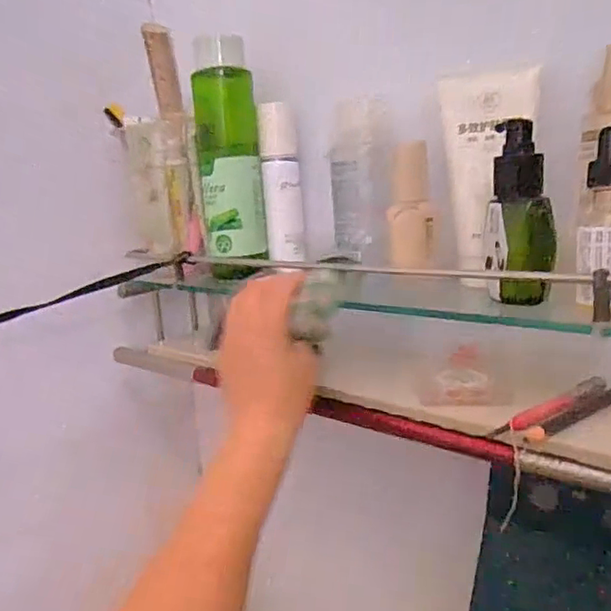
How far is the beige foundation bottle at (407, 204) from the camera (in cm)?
41.2
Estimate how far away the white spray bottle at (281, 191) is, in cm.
54.2
